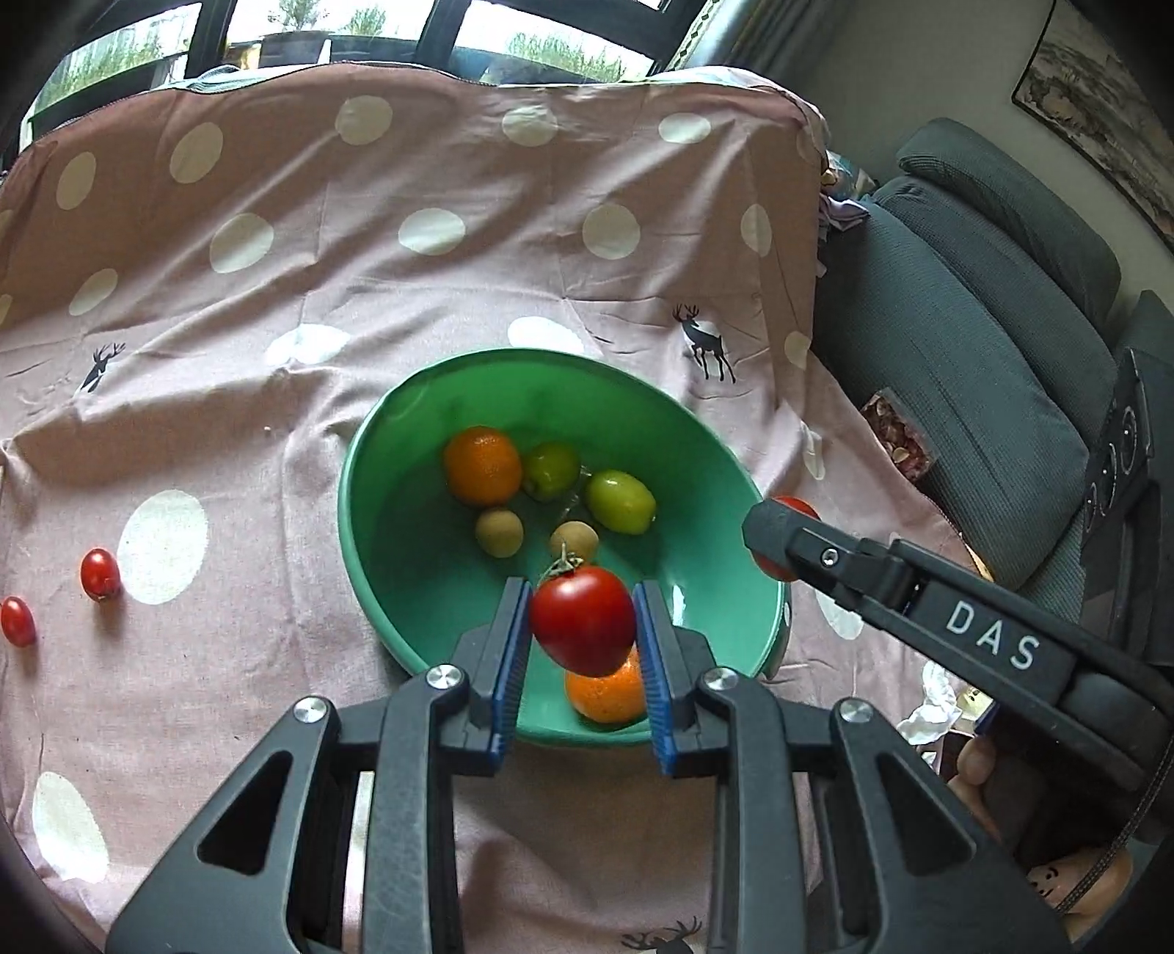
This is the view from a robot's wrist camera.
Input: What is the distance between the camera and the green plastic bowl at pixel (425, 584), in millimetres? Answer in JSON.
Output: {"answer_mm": 212}
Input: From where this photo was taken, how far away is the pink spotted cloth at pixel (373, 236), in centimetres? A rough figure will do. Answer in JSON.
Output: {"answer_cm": 36}
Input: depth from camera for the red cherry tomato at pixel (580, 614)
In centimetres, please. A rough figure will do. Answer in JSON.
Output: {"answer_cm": 11}
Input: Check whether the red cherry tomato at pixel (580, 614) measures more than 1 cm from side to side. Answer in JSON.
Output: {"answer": true}
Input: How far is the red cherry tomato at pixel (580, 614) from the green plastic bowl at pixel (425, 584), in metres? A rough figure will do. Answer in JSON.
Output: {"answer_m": 0.13}
